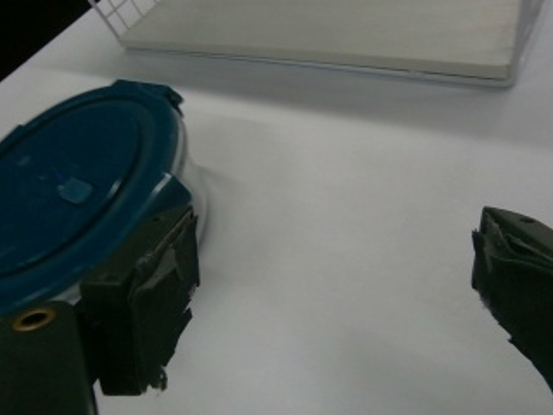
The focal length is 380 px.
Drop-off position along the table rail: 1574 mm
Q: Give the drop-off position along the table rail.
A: 1574 mm
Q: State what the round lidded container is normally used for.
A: Storing food
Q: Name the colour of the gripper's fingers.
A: Black
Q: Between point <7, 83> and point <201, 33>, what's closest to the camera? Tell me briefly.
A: Closer: point <201, 33>
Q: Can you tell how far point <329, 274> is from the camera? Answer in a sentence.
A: Point <329, 274> sits about 7.4 inches away.
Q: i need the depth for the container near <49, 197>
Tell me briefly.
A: 7.4 inches or so.
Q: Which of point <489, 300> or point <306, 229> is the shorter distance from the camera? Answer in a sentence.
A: It looks like point <489, 300> is nearer.
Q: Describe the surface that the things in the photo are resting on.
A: They are resting on a plain white surface.
